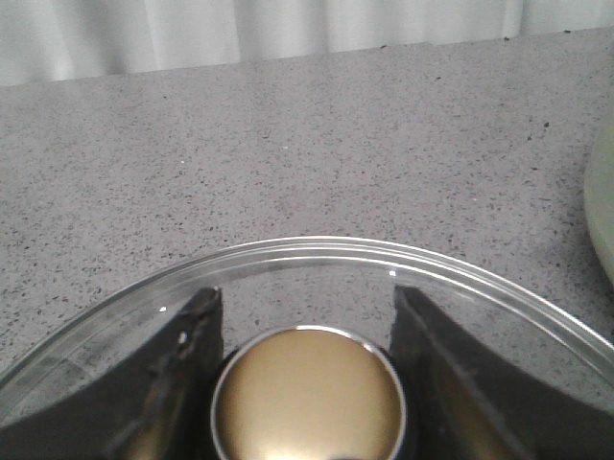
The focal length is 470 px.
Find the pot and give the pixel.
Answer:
[602, 206]

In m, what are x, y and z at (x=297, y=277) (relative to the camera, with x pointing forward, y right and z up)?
(0.229, -0.005, -0.032)

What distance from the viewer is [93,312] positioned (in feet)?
0.583

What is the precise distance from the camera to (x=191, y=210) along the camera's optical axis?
28.5cm

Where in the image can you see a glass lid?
(317, 251)

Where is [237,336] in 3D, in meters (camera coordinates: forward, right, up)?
(0.202, -0.030, -0.054)

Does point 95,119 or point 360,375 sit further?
point 95,119

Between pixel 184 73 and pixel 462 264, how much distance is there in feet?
1.264

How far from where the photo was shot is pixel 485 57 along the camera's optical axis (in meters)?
0.454

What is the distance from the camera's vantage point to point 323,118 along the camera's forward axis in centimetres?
37.6

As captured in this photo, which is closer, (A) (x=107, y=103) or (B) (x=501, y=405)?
(B) (x=501, y=405)

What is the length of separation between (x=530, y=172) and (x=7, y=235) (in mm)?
312

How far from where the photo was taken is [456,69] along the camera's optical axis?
43.5 cm

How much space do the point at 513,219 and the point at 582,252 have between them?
0.118 ft

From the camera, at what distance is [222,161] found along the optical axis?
0.332 meters

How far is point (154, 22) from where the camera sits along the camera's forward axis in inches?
18.95

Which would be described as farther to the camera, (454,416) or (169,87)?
(169,87)

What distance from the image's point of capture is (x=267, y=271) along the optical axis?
0.227 m

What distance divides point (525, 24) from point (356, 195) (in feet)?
1.144
